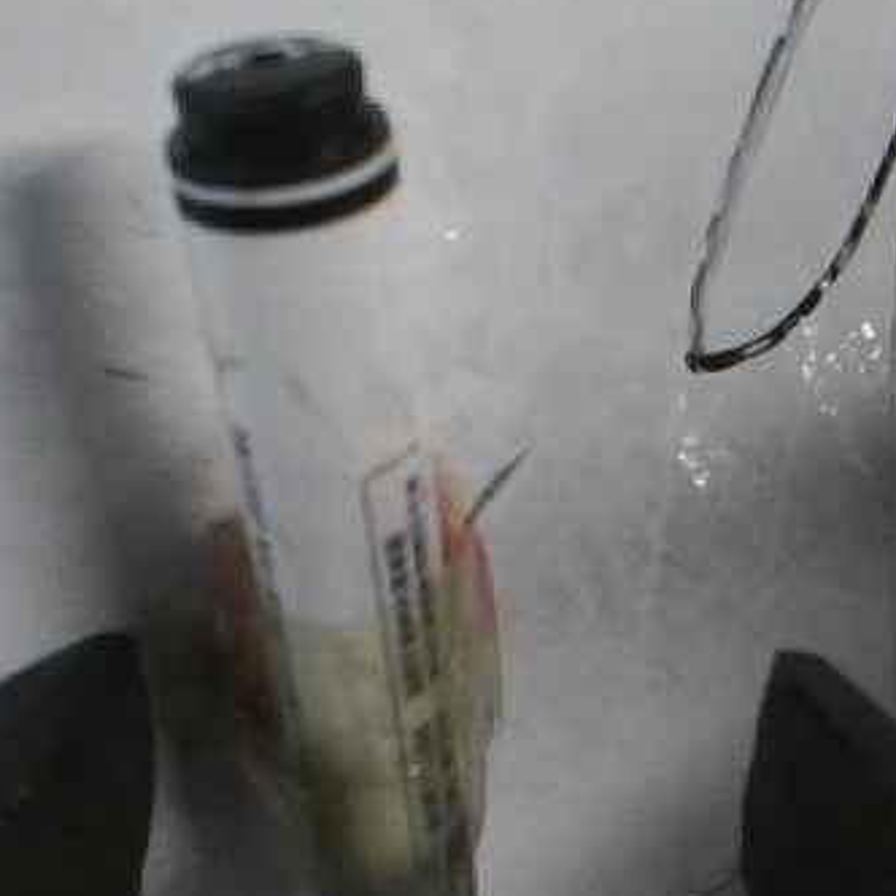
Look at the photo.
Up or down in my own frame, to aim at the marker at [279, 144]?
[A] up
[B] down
[A]
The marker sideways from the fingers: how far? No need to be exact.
left 11 mm
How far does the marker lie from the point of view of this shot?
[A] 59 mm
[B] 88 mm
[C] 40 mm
[B]
